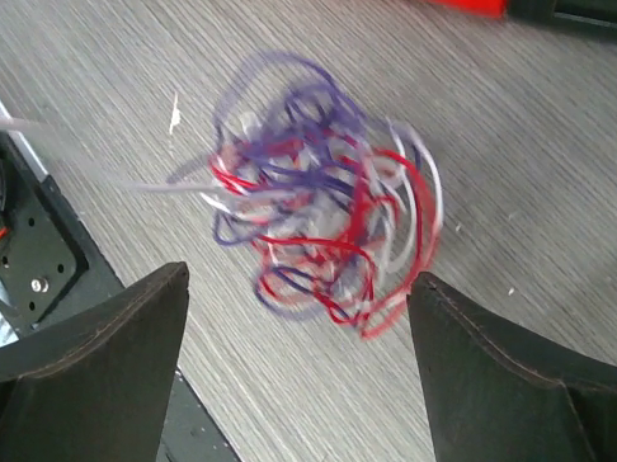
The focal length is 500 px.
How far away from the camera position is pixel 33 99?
0.331 meters

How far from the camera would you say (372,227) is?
0.735 feet

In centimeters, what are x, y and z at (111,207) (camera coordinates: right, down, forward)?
(-12.2, -1.5, 30.6)

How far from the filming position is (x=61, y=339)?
89 mm

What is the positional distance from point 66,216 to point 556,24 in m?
0.295

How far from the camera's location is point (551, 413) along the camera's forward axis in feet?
0.214

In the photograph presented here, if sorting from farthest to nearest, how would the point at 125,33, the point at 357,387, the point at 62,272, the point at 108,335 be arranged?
the point at 62,272 > the point at 125,33 > the point at 357,387 > the point at 108,335

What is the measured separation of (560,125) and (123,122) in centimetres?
23.6

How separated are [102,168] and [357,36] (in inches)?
6.98

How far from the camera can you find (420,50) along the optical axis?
22.0 cm

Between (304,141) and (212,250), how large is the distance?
8.6 cm

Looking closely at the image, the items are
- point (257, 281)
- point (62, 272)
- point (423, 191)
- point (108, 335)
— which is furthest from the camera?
point (62, 272)

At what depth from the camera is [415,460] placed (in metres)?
0.233

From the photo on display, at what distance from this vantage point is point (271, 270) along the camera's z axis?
0.258 meters

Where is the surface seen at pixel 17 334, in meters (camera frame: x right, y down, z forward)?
(-0.204, 0.073, 0.346)

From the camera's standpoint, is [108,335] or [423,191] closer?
[108,335]

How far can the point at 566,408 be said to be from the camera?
0.201ft

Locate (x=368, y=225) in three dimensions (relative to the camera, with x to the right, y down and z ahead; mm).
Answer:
(27, -3, 224)

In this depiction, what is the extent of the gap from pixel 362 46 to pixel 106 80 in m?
0.166

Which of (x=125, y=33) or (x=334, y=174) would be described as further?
(x=125, y=33)

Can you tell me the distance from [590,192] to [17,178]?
1.102 feet

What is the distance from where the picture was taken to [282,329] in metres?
0.259

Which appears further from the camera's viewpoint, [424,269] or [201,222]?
[201,222]
